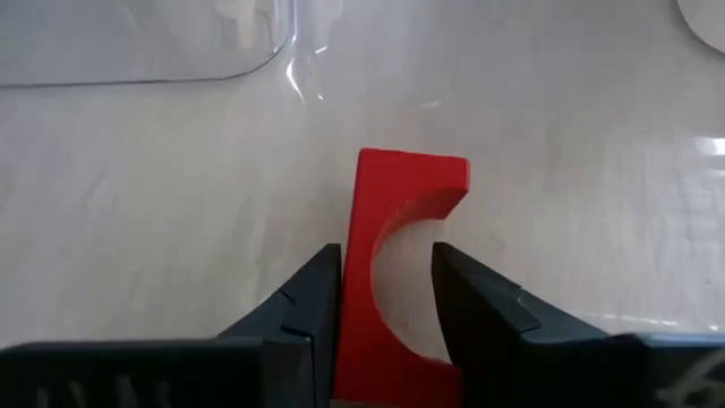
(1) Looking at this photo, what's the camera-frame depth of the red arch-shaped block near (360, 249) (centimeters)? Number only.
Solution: 9.1
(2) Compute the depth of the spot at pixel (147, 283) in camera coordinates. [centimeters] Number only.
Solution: 11.1
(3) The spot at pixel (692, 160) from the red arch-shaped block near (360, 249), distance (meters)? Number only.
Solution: 0.142
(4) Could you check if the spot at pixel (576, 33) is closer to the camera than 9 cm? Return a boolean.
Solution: false
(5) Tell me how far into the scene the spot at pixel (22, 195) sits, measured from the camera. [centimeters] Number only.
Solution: 11.7
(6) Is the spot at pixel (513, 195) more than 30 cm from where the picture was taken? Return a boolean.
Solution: false
